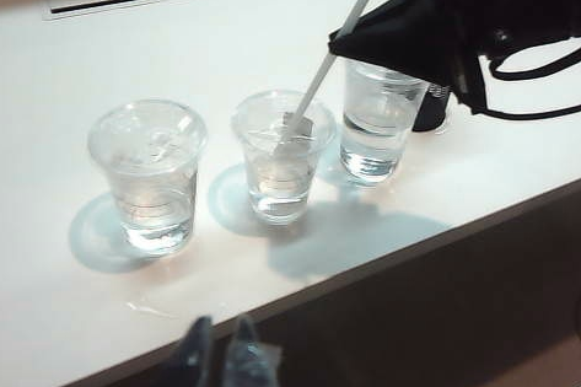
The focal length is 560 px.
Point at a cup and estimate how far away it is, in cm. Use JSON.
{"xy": [146, 144], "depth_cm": 45.6}
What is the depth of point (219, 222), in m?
0.551
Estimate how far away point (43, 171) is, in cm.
59.4
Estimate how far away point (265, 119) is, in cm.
51.5
